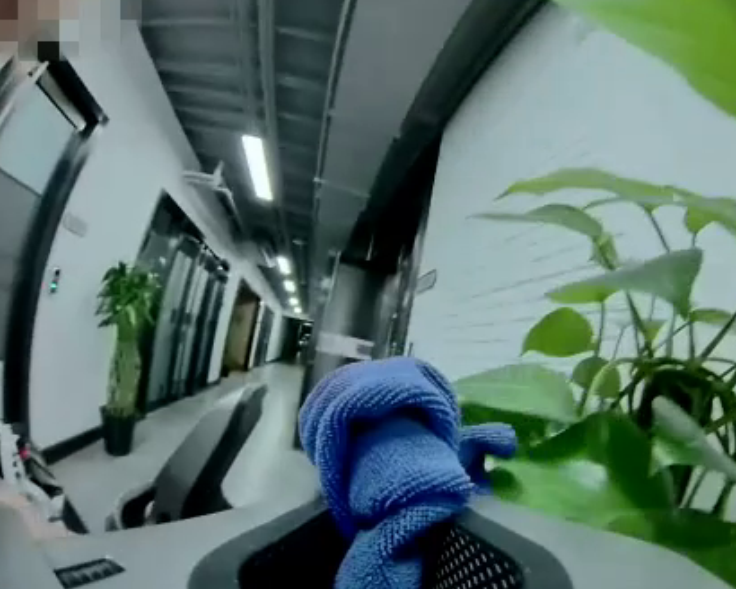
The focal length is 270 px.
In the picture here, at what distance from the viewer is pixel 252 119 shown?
2.636m

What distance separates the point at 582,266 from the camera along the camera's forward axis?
643mm

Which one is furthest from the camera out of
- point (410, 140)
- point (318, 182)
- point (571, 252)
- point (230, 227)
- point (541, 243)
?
point (230, 227)

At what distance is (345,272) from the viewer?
12.274 feet

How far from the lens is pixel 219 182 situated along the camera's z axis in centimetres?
324.2

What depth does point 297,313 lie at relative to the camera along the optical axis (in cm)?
518.1

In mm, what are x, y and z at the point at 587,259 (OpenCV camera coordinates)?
(597, -122, 629)

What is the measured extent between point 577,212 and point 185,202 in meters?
4.310

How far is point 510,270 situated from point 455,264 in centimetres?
47.1

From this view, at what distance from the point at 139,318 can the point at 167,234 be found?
169.0 centimetres

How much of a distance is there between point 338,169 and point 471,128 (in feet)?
4.827

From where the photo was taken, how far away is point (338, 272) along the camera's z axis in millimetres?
3728

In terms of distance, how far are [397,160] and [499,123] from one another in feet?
5.484

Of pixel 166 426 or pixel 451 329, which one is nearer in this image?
pixel 451 329

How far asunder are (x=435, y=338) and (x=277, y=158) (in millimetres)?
2977

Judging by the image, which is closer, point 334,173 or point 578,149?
point 578,149

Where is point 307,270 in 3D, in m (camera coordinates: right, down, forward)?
(-1.238, -0.514, 5.687)

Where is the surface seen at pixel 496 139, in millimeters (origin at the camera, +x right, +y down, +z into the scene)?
(641, -833, 1289)

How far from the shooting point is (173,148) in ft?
9.095

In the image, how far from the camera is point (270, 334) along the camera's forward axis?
5000mm

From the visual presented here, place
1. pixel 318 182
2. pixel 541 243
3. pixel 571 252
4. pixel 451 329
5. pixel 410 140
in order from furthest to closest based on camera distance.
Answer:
pixel 318 182, pixel 410 140, pixel 451 329, pixel 541 243, pixel 571 252

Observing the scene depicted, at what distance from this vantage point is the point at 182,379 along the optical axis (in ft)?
13.944

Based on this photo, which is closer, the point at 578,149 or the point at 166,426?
the point at 578,149
